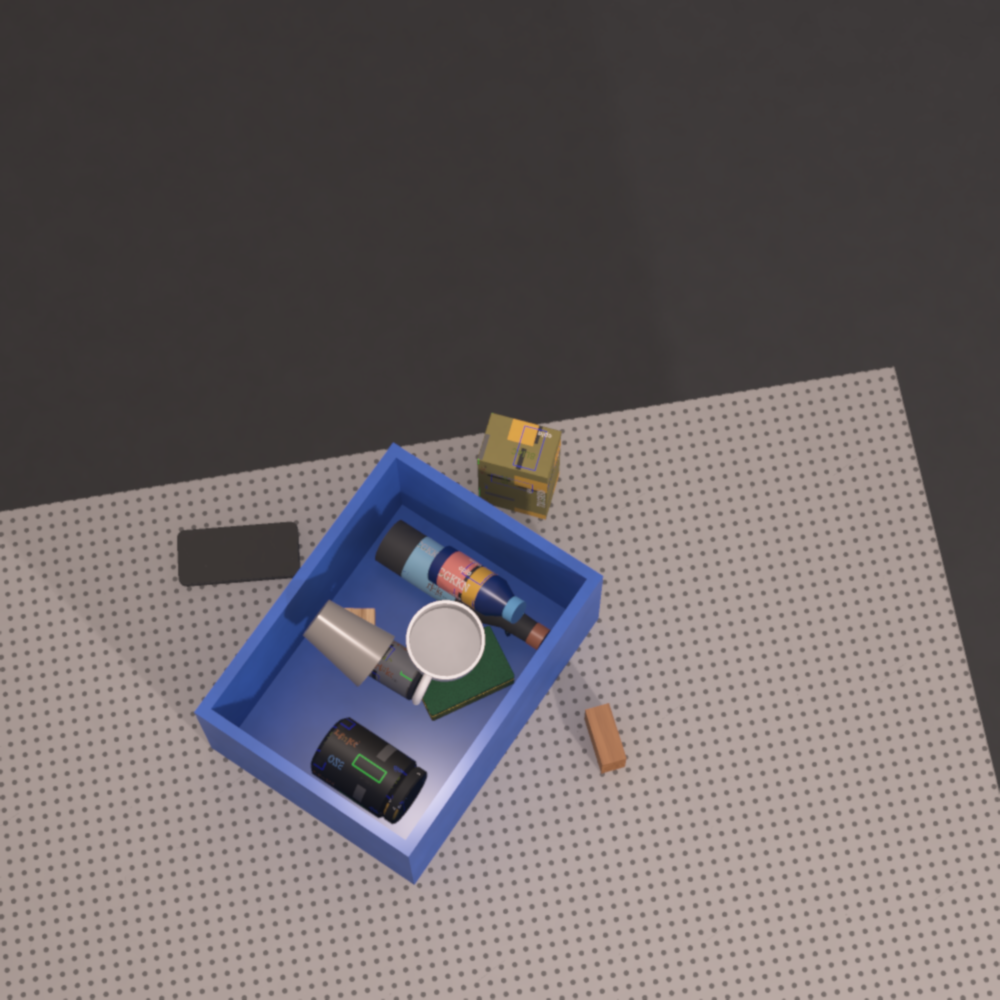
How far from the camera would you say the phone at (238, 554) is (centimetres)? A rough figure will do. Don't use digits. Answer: Three hundred centimetres
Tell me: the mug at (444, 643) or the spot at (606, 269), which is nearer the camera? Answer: The mug at (444, 643)
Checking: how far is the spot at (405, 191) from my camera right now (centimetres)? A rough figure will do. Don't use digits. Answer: Three hundred ninety centimetres
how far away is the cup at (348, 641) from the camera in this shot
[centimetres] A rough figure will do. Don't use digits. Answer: Two hundred seventy-seven centimetres
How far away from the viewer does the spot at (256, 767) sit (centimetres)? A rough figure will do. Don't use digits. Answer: Two hundred eighty-four centimetres
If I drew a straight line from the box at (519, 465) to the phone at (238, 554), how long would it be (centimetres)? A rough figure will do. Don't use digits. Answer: Thirty-eight centimetres
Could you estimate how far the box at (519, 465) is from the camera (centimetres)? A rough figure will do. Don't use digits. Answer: Two hundred eighty-eight centimetres
